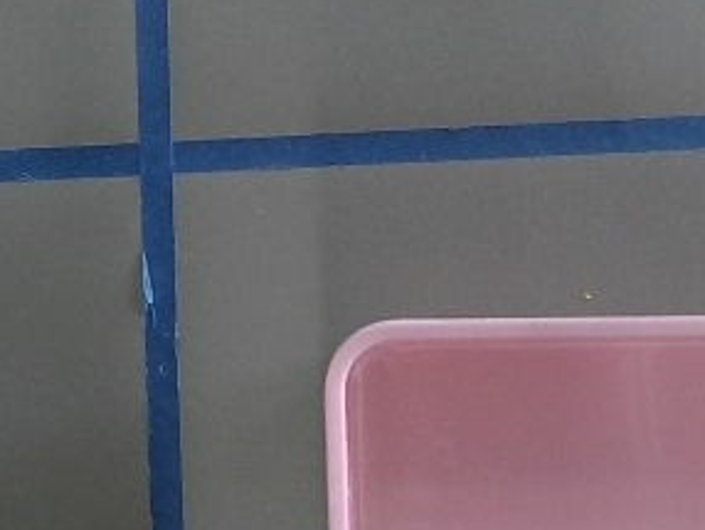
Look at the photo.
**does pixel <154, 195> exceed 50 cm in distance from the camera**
No

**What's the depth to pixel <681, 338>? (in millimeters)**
251 mm

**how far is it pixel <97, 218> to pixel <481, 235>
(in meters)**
0.12 m

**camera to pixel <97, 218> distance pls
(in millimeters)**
344 mm

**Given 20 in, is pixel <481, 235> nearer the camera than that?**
Yes

